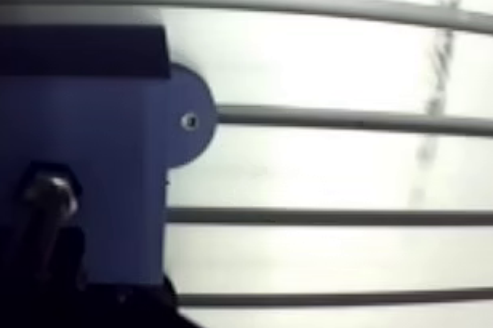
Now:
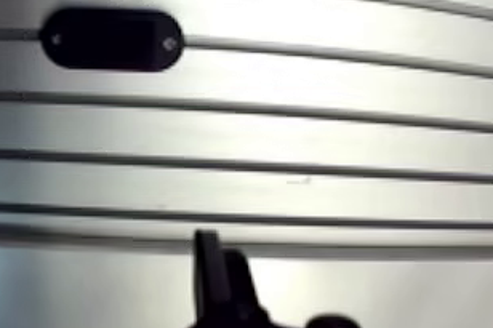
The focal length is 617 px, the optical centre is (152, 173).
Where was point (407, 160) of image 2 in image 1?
out of view
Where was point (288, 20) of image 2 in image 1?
[334, 264]
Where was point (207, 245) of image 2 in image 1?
moved
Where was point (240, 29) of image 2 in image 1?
[262, 281]
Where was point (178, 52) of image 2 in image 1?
hidden
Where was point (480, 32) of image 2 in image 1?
out of view
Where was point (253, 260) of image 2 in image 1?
out of view
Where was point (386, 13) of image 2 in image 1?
[475, 239]
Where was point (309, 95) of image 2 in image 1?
out of view
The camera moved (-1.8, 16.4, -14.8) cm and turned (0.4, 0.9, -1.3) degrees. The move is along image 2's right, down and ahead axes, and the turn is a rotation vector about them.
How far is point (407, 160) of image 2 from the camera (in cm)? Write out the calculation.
Same point in image 1: out of view, so can't triangulate
Depth ≈ 49.5 cm
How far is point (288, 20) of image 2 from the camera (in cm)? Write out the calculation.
Same point in image 1: (334, 264)
Lens distortion: too large to triangulate
Depth ≈ 44.2 cm
